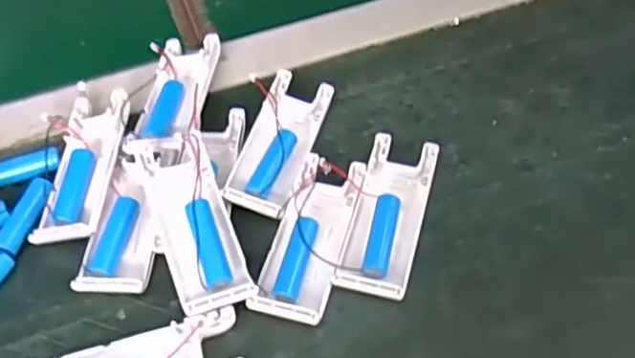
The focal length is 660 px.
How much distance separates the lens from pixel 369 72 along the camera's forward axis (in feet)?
1.498

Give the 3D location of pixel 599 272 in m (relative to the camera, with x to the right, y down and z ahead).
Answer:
(0.153, 0.051, 0.360)

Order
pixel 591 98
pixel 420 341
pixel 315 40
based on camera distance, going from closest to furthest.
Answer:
pixel 420 341 < pixel 591 98 < pixel 315 40

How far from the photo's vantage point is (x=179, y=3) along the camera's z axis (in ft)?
1.684

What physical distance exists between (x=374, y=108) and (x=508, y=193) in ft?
0.340

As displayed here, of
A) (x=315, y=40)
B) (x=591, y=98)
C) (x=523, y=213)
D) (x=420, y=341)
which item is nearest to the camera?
(x=420, y=341)

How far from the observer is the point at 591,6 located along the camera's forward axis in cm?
48.5

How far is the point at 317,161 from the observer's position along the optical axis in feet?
1.322

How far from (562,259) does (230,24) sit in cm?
29.1

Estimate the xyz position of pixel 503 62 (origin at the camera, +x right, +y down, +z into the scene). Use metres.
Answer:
(0.128, -0.080, 0.455)

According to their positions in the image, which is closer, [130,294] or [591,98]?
[130,294]

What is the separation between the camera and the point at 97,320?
0.359 m

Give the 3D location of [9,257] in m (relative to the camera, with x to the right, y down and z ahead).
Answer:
(-0.175, 0.044, 0.376)

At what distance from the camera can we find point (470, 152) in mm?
413

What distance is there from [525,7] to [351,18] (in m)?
0.129

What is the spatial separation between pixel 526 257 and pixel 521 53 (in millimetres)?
162

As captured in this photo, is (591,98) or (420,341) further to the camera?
(591,98)

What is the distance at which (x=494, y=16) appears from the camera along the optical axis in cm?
48.5

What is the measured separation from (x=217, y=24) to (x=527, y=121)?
0.779ft

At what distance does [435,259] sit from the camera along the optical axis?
0.368 m

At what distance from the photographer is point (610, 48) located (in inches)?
18.04

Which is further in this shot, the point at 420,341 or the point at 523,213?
the point at 523,213

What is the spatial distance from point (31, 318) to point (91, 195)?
0.076 meters
